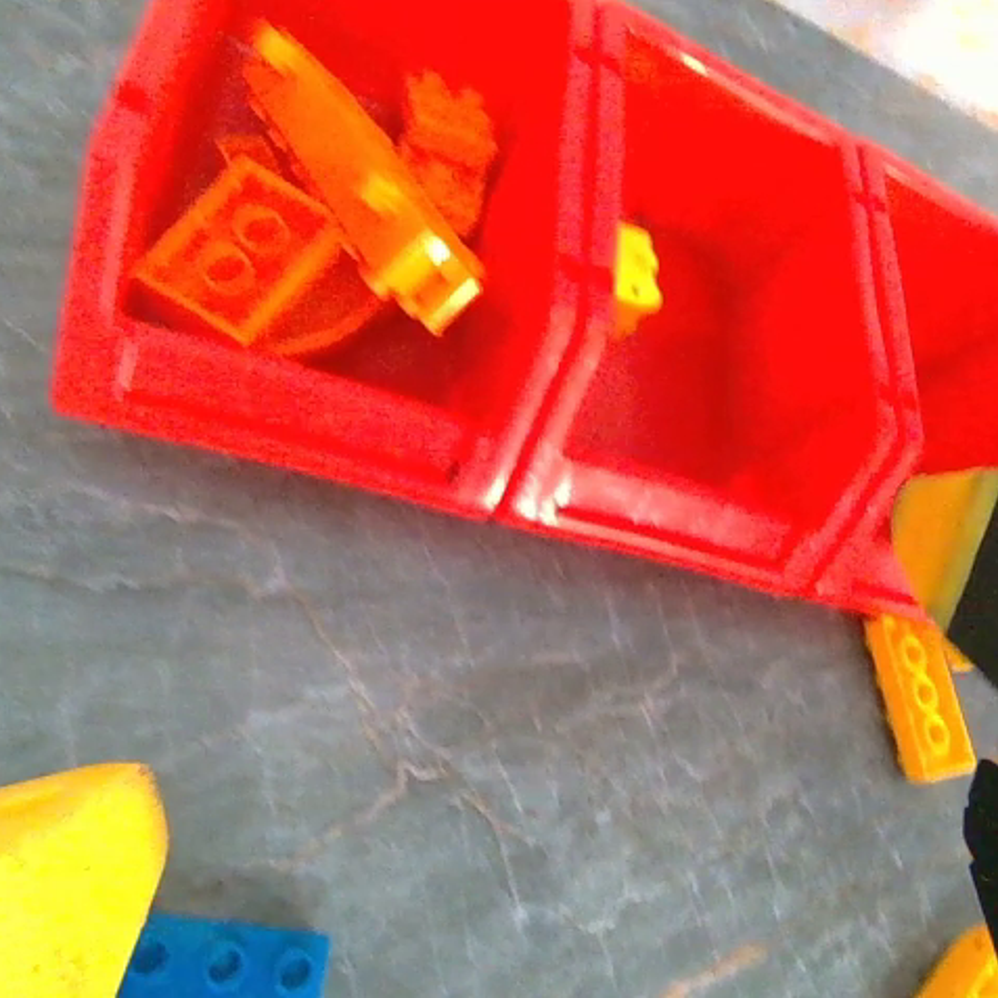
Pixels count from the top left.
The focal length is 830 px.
Query: What three-part shift, in the hand's frame, reaches the blue rectangular plastic brick at column 185, row 957 (cm)?
Result: 8.2 cm left, 9.8 cm down and 4.8 cm forward
Query: How far is it from the fingertips to the small square orange plastic brick at column 235, row 264 (cm)?
Result: 18.3 cm
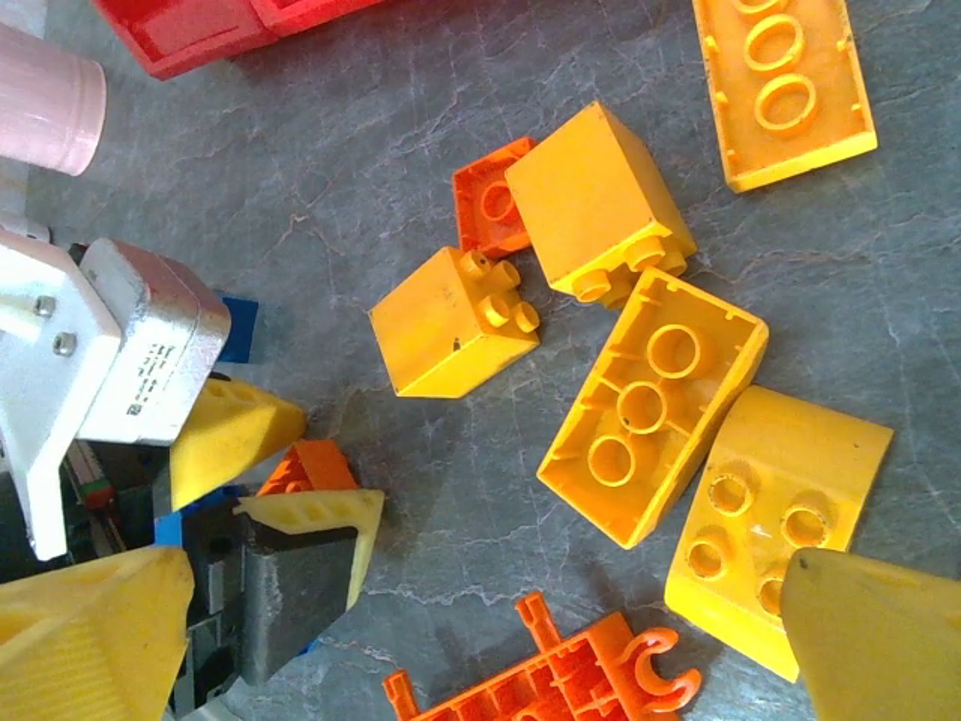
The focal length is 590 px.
Query: What three-part shift, in the hand's frame, reaches the yellow brick at column 455, row 323 (cm)?
Result: 0.9 cm left, 0.6 cm up and 8.9 cm forward
Query: How far is it from the fingertips to the orange lego at column 491, row 229 (cm)?
Result: 12.8 cm
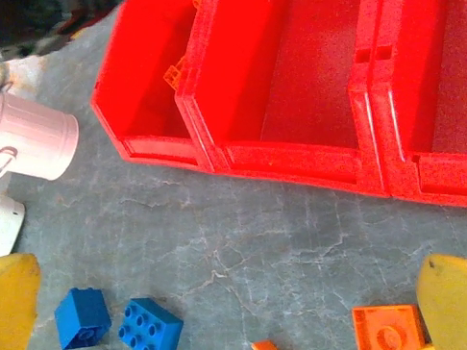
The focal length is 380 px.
Query: What three-part shift, in the hand's frame, reaches the orange lego at column 388, row 331 (cm)?
Result: 8.2 cm right, 10.4 cm down and 5.9 cm forward
